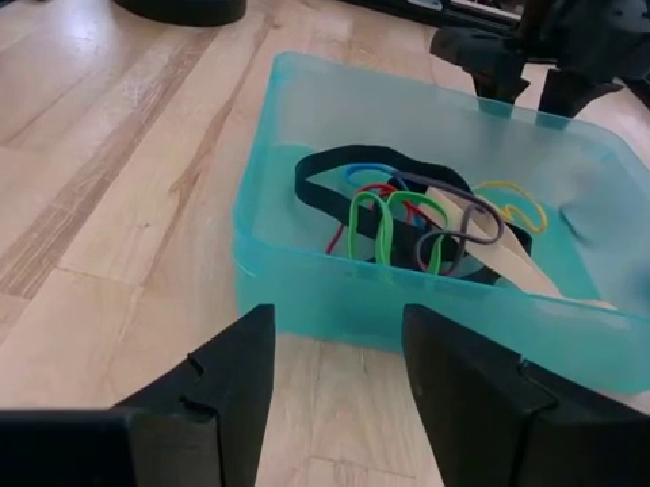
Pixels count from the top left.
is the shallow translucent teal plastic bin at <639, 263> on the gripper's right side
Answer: yes
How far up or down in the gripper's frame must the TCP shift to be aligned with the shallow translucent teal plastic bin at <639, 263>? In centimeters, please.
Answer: 4.9 down
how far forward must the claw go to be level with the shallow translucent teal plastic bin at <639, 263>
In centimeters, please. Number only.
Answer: 15.5
